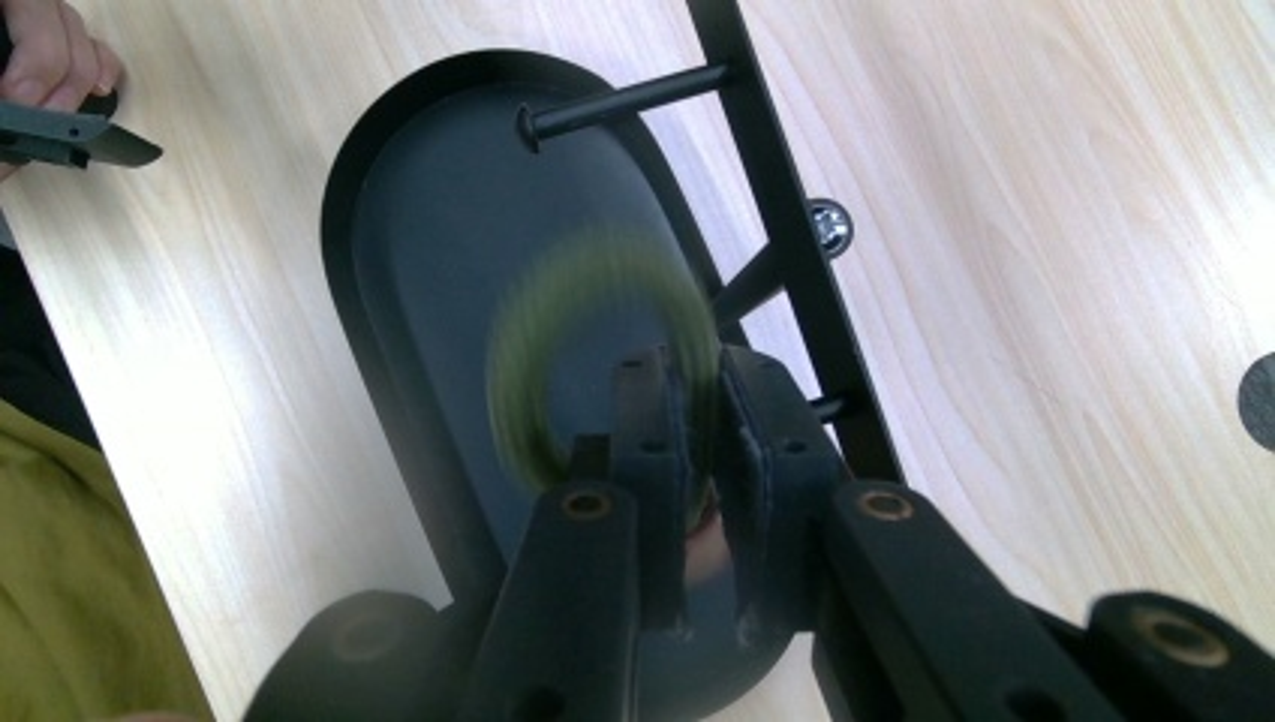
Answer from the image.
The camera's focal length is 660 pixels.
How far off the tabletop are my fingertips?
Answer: 19.0 centimetres
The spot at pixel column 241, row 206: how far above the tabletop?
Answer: 0.0 centimetres
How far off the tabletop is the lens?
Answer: 30.2 centimetres
